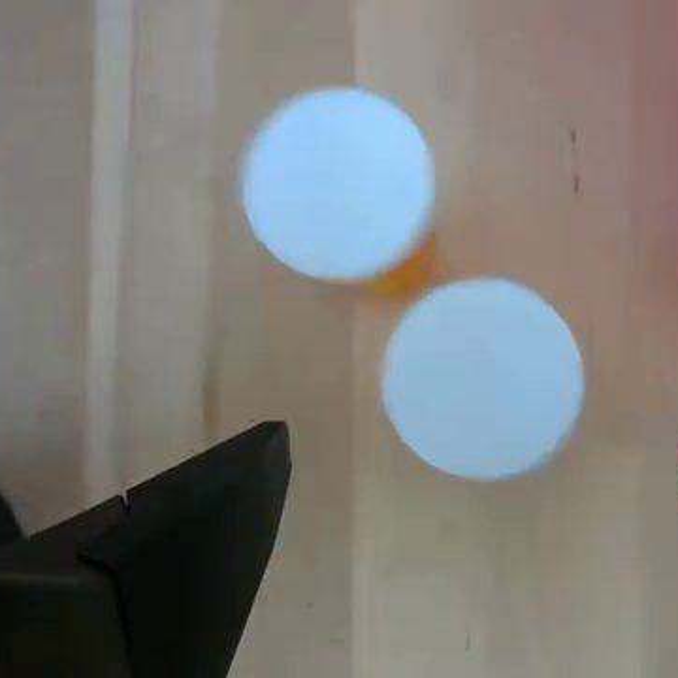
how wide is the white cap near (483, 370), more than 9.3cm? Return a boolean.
false
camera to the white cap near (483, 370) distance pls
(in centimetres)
13.6cm
